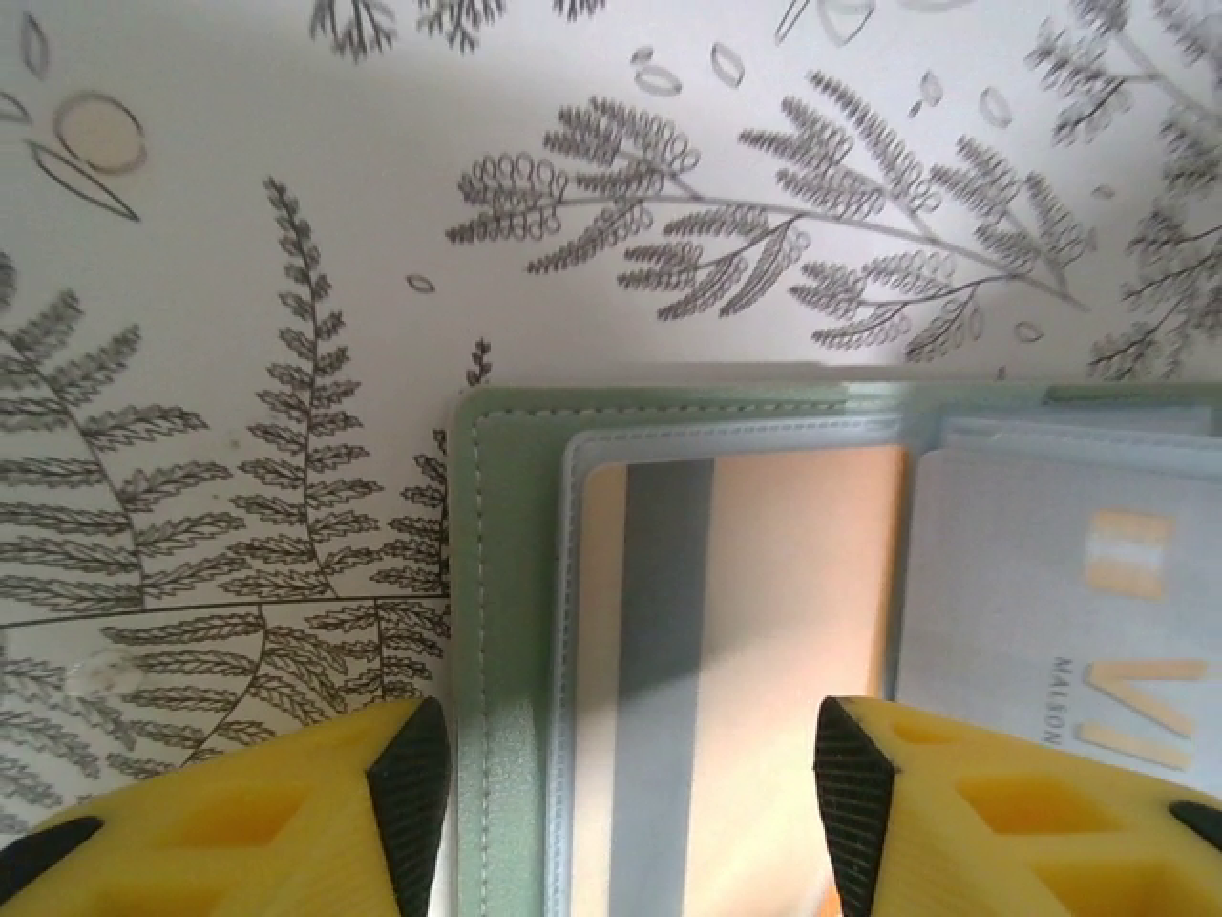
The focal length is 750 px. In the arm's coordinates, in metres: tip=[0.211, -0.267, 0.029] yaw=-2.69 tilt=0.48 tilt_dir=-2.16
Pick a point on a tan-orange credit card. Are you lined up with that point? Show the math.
Tan-orange credit card: at (755, 612)
Where the gripper would land: (601, 694)
Error right in the image: about 0.025 m
Error up in the image: about 0.007 m
Image right, in the arm's axes = (cos(yaw), sin(yaw)) = (cos(-2.69), sin(-2.69)) = (-0.900, -0.436)
Image up, in the arm's axes = (-sin(yaw), cos(yaw)) = (0.436, -0.900)
Move = error right * image right + error up * image up = 0.025 * (-0.900, -0.436) + 0.007 * (0.436, -0.900) = (-0.019, -0.017) m
New position = tip + move = (0.211, -0.267) + (-0.019, -0.017) = (0.192, -0.284) m
Length of the move = sqrt((-0.019)^2 + (-0.017)^2) = 0.025 m
Lined up (within 0.02 m)? 0.025 >= 0.02, so no
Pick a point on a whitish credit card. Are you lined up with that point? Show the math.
Whitish credit card: at (1070, 612)
Where the gripper would land: (601, 694)
Error right in the image: about 0.064 m
Error up in the image: about 0.008 m
Image right, in the arm's axes = (cos(yaw), sin(yaw)) = (cos(-2.69), sin(-2.69)) = (-0.900, -0.436)
Image up, in the arm's axes = (-sin(yaw), cos(yaw)) = (0.436, -0.900)
Move = error right * image right + error up * image up = 0.064 * (-0.900, -0.436) + 0.008 * (0.436, -0.900) = (-0.054, -0.035) m
New position = tip + move = (0.211, -0.267) + (-0.054, -0.035) = (0.157, -0.302) m
Length of the move = sqrt((-0.054)^2 + (-0.035)^2) = 0.064 m
Lined up (within 0.02 m)? 0.064 >= 0.02, so no
